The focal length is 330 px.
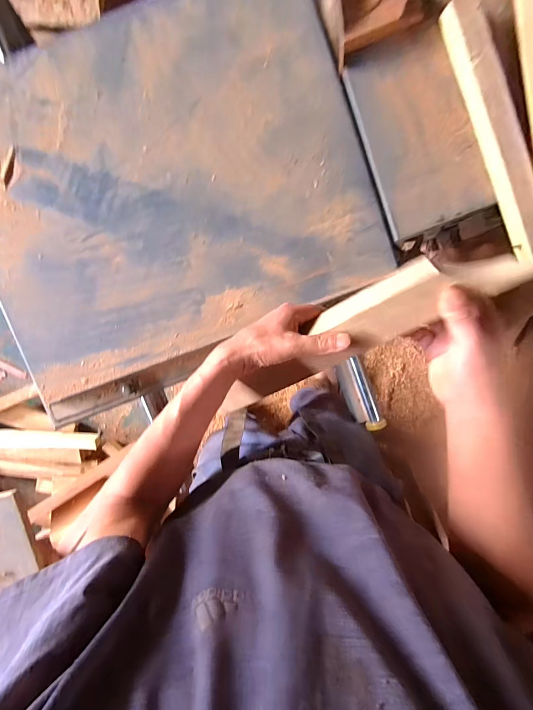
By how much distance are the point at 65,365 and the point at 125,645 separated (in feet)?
1.693

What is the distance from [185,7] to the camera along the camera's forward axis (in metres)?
0.608

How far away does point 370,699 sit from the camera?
16.6cm

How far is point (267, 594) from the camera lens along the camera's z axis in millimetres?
220

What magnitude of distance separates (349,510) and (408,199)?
0.578m

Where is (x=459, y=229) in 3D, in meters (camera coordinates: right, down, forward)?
(0.524, -0.342, 1.031)

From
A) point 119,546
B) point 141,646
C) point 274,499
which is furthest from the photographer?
point 274,499

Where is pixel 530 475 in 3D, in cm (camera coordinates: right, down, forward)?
(110.5, 53.0, 151.4)

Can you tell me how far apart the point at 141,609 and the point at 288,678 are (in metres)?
0.109

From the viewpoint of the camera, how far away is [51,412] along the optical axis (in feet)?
1.855

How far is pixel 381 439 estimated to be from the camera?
56.94 inches

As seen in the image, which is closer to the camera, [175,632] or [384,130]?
[175,632]

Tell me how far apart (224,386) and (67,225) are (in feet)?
1.484

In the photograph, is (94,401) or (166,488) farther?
(94,401)

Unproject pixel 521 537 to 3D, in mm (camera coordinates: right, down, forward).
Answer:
(249, 185, 347)

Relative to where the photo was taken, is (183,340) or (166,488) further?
(183,340)

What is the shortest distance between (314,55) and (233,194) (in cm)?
27.0

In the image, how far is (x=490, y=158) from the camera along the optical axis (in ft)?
2.164

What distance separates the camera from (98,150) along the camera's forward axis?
589 mm

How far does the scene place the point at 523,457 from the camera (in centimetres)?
154.2

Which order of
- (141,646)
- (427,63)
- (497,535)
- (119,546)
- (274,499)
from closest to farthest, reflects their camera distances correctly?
(141,646) → (119,546) → (274,499) → (497,535) → (427,63)

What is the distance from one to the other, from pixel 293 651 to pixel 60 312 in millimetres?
619

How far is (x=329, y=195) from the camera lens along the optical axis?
25.21 inches
